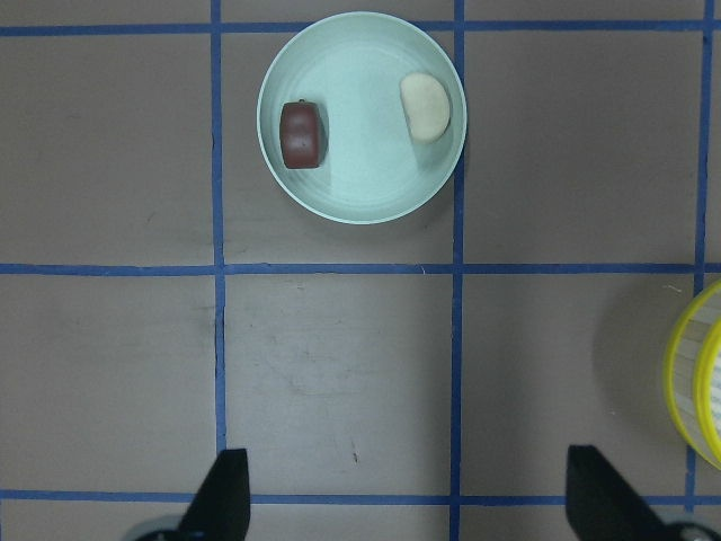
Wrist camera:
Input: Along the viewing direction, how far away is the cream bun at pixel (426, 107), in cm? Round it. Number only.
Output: 48
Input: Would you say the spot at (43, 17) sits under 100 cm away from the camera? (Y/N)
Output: Y
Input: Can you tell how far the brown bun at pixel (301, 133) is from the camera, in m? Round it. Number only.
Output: 0.48
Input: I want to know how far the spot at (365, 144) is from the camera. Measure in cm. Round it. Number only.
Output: 52
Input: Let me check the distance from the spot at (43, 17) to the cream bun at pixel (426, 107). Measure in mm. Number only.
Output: 392
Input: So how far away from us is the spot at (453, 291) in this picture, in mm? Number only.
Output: 524
